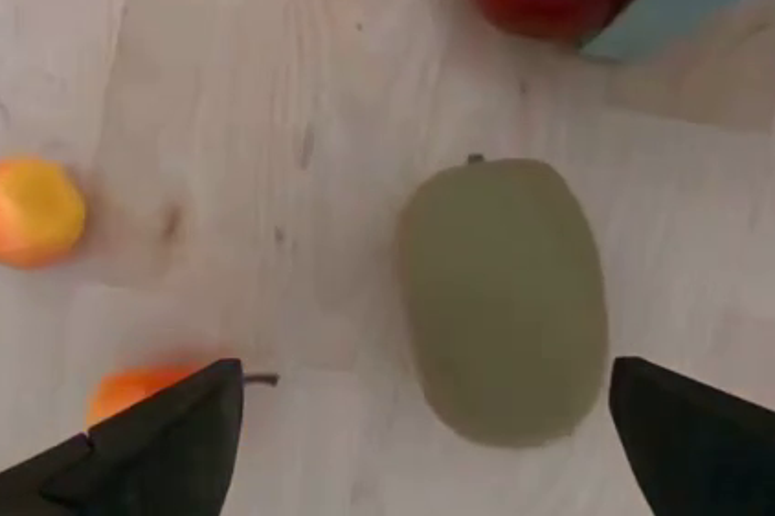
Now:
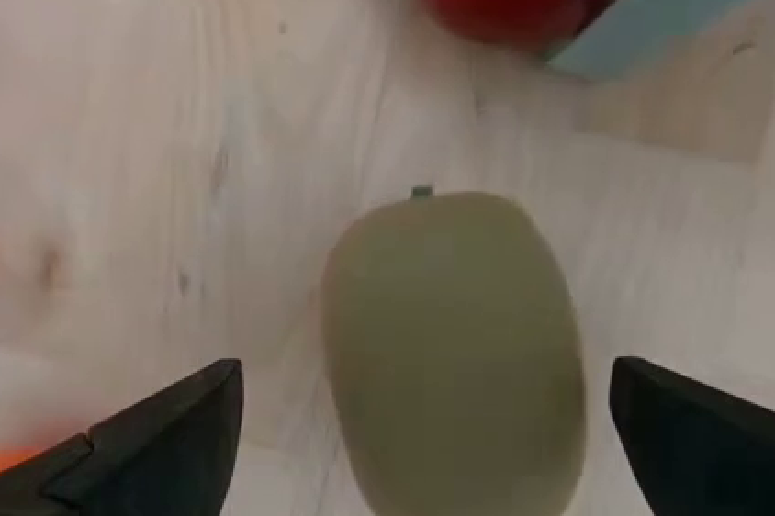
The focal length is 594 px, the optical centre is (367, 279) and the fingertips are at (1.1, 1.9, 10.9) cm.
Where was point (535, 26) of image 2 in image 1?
[568, 22]
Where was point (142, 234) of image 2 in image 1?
[246, 198]
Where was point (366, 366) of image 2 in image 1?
[429, 305]
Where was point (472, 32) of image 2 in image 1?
[517, 27]
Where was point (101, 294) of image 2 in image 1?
[214, 248]
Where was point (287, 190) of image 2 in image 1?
[363, 159]
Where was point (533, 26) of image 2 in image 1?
[566, 22]
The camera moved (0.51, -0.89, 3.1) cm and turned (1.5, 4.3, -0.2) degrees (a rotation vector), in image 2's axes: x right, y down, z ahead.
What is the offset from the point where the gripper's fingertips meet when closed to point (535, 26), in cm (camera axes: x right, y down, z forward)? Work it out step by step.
Same point in image 1: (568, 22)
Lens distortion: small, but the parallax is too slight for a reliable depth
Depth ≈ 11.4 cm
Right of the camera = (x − centre x) × depth / focal length = (535 − 367) × 11.4 / 594 = 3.2 cm
Down from the camera = (y − centre y) × depth / focal length = (26 − 279) × 11.4 / 594 = -4.9 cm
From the fingertips = (right, down, depth) − fingertips = (3.2, -4.9, 11.4) − (1.1, 1.9, 10.9) = (2.1, -6.8, 0.5) cm
Between the fingers? no
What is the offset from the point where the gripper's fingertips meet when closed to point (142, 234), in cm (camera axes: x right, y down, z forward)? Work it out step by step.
Same point in image 1: (246, 198)
Lens distortion: small
Corrected for the turn = (246, 198) rotated by (-1.5, -4.3, 0.2) degrees = (199, 212)
Parallax in x = 199 − 142 = 57 px
Pixels from centre = 199 − 367 = -168 px
Depth = (focal length × move right − pixels from centre × move ahead) / parallax = (594 × 0.51 − (-168) × 3.1) / 57 = (302.94 − (-520.8)) / 57 = 823.74 / 57 = 14.5 cm
Right of the camera = (x − centre x) × depth / focal length = (142 − 367) × 14.5 / 594 = -5.5 cm
Down from the camera = (y − centre y) × depth / focal length = (234 − 279) × 14.5 / 594 = -1.1 cm
From the fingertips = (right, down, depth) − fingertips = (-5.5, -1.1, 14.5) − (1.1, 1.9, 10.9) = (-6.6, -3.0, 3.6) cm
Between the fingers? no
